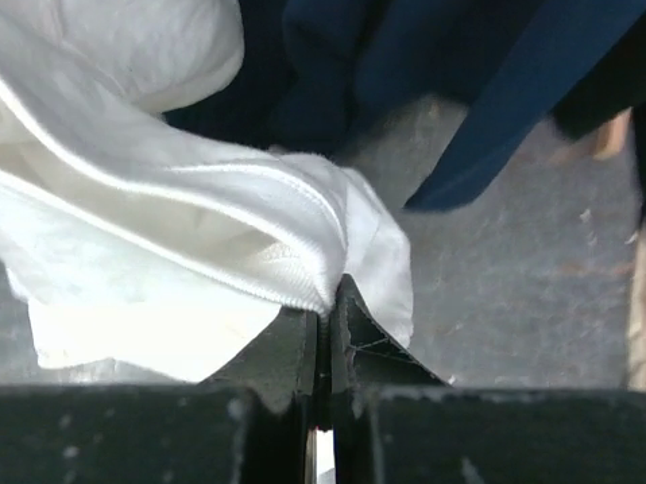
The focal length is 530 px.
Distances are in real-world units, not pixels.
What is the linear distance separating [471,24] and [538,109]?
2.12 inches

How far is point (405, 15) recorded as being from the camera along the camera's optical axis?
21.8 centimetres

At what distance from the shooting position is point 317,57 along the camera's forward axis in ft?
1.045

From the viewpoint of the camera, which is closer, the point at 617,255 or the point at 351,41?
the point at 351,41

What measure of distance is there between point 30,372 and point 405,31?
37.5 cm

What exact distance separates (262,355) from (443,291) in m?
0.368

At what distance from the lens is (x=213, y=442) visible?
33mm

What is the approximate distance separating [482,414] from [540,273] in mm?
450

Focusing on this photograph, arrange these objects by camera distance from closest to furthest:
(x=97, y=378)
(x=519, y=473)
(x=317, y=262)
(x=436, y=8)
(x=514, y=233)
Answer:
1. (x=519, y=473)
2. (x=317, y=262)
3. (x=436, y=8)
4. (x=97, y=378)
5. (x=514, y=233)

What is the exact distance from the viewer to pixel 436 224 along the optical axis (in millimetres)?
445

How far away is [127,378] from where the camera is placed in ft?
1.364

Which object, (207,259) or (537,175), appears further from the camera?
(537,175)

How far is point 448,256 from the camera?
0.443 metres

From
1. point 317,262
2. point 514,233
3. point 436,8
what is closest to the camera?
point 317,262

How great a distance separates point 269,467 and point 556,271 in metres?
0.455

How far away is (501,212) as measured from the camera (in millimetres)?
450

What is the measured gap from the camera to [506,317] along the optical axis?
0.441 meters

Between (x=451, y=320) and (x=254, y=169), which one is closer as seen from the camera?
(x=254, y=169)

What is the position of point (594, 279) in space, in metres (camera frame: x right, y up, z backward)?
(0.235, -0.033, -0.449)

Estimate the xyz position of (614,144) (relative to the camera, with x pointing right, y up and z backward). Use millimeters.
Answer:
(255, 85, -451)

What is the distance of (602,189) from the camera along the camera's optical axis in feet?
1.502

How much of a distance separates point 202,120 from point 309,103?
8.5 cm

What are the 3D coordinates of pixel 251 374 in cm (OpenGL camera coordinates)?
(-1.1, -2.0, -8.1)
